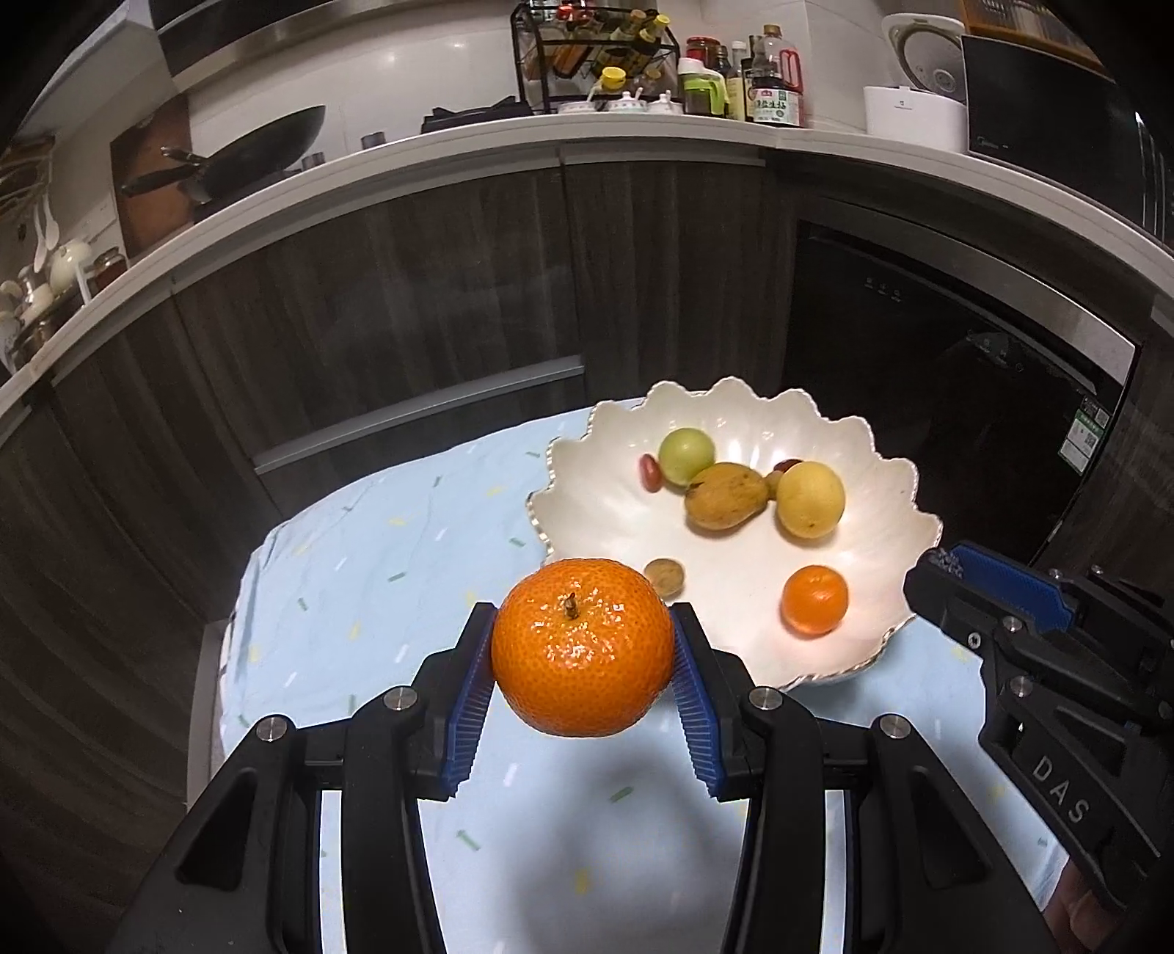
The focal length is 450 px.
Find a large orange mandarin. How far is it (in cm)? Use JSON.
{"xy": [585, 630], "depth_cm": 9.5}
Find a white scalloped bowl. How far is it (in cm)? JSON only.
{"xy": [593, 508], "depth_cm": 34.7}
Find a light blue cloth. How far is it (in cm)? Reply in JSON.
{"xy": [569, 846], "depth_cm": 19.1}
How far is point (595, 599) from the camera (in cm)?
10.1
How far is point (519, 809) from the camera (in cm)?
20.9
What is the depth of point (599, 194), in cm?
54.6
